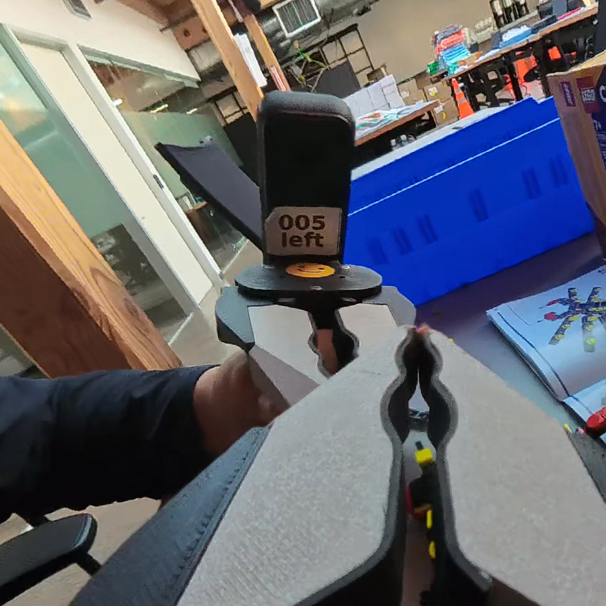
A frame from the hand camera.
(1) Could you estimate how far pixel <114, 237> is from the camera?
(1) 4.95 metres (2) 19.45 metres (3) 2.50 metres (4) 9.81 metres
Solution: 1
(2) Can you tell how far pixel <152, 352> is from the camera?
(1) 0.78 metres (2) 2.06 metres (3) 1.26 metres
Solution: 3
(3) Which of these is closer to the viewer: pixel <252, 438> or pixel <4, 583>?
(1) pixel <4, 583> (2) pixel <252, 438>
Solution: 2
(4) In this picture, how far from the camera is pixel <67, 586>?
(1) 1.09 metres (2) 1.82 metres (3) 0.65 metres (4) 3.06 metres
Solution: 2
